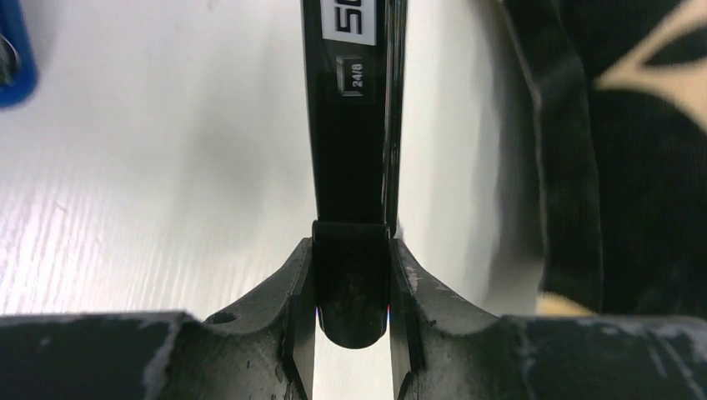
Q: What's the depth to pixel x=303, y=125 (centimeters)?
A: It's 25.0 centimeters away.
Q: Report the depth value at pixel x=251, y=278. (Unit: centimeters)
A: Its depth is about 23.2 centimeters.
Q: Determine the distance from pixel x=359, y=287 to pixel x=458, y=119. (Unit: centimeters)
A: That's roughly 24.4 centimeters.
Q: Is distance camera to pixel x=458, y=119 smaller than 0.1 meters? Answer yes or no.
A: no
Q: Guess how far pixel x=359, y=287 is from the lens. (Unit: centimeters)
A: Its depth is about 13.2 centimeters.
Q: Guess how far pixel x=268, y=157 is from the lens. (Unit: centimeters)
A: Close to 23.7 centimeters.
